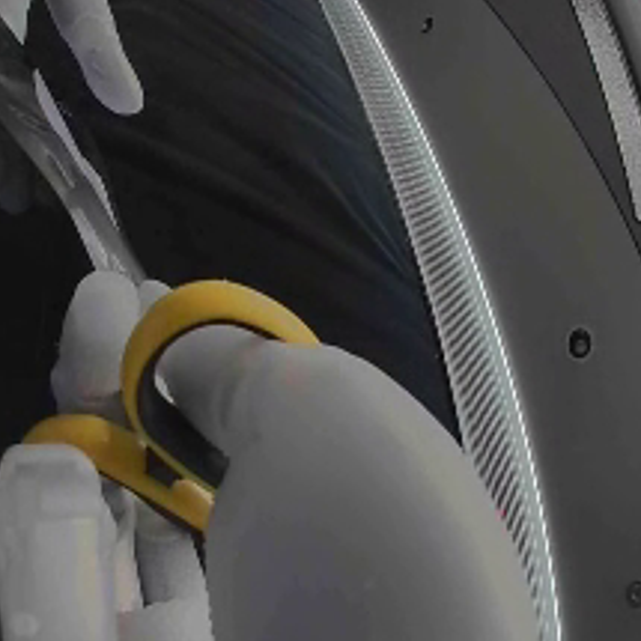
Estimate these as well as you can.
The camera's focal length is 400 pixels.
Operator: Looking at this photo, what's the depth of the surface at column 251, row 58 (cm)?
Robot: Maybe 143.4 cm.
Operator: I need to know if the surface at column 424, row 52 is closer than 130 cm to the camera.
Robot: No.
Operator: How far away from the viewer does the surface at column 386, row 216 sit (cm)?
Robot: The depth is 162.5 cm.
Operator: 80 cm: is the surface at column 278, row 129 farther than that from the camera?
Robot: Yes.
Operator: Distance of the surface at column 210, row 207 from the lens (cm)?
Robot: 93.4 cm.
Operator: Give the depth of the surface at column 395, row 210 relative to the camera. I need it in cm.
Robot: It's 171.1 cm away.
